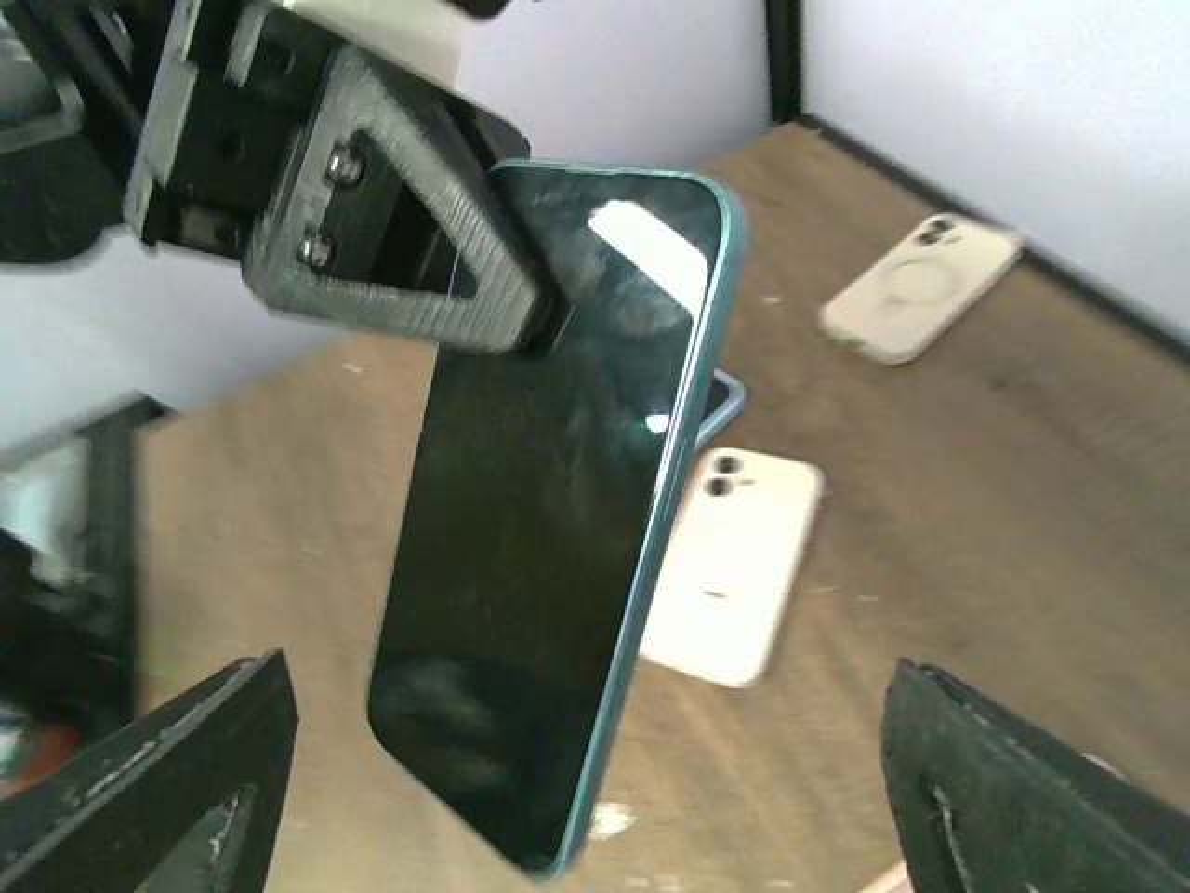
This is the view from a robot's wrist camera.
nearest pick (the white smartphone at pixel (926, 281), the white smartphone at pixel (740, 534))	white smartphone at pixel (740, 534)
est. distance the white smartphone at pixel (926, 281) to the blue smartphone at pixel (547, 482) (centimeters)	48
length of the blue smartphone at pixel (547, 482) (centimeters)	14
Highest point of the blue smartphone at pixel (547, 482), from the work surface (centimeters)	33
